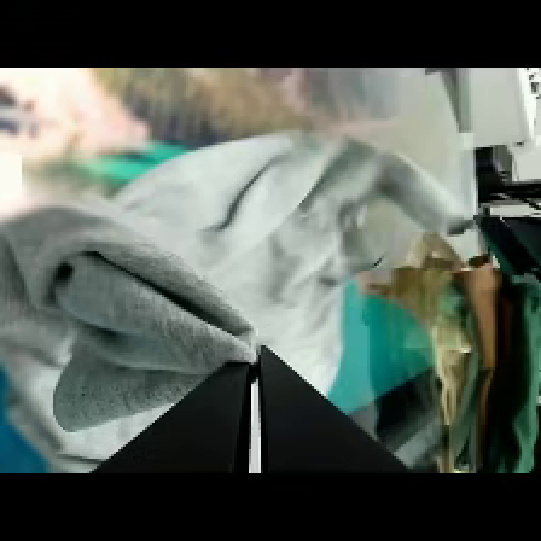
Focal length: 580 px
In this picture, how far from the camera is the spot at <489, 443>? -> Roughly 34.9 in
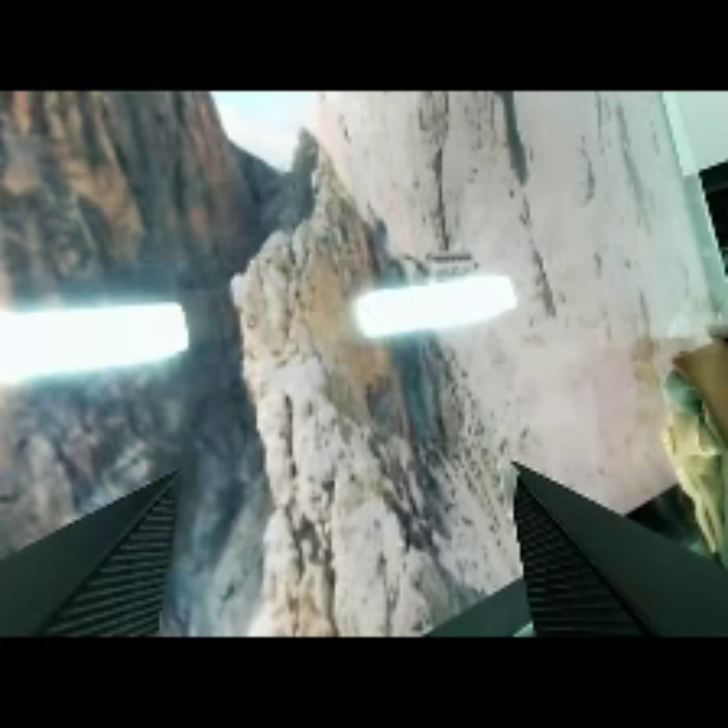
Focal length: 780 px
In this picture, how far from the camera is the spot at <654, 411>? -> Roughly 37.5 in
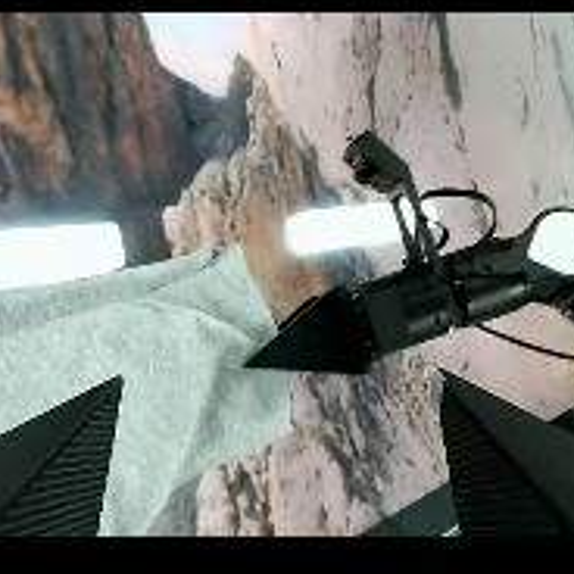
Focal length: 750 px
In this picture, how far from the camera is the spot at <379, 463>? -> Roughly 25.7 in
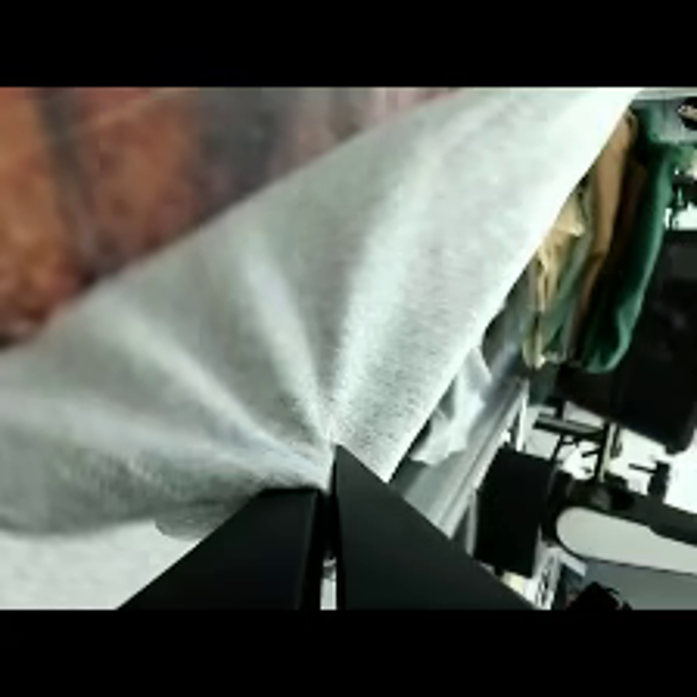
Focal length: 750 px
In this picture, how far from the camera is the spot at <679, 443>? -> Roughly 66.7 in
